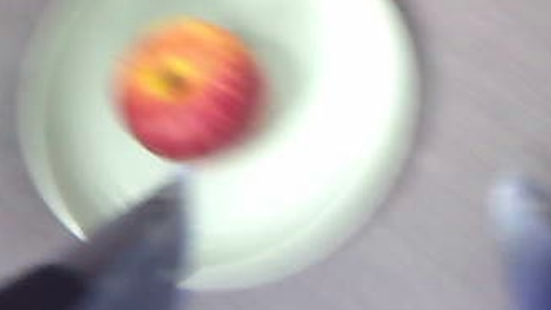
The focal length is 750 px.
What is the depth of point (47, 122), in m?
0.410
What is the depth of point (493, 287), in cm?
38.2
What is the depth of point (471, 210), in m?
0.393
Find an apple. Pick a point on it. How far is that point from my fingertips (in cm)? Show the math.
Where the fingertips would meet: pixel (348, 194), depth ~ 13.4 cm
Apple: pixel (190, 89), depth ~ 34.6 cm
Forward = object depth - fingertip depth = 34.6 - 13.4 = 21.2 cm
Right of the fingertips ~ -7.3 cm
Down from the fingertips ~ -0.8 cm
Total distance = sqrt(forward**2 + right**2 + down**2) = sqrt(21.2**2 + (-7.3)**2 + (-0.8)**2) = 22.4 cm
